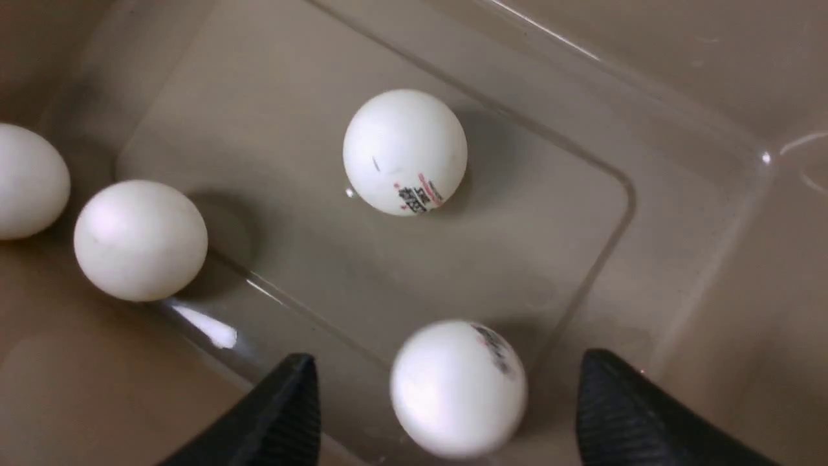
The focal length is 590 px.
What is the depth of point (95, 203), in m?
0.177
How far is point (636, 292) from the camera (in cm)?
19.2
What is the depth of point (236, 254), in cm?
20.8
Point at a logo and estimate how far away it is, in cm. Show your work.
Location: (414, 199)
Endpoints: (402, 200), (434, 188)
Size in the image = √((434 - 402)² + (200 - 188)²) = 34 px
True size ≈ 1.1 cm
Distance from the camera = focal length × true size / size in the image = 590 × 1.1 / 34 = 19.1 cm
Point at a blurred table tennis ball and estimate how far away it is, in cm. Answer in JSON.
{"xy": [458, 388], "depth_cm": 15.5}
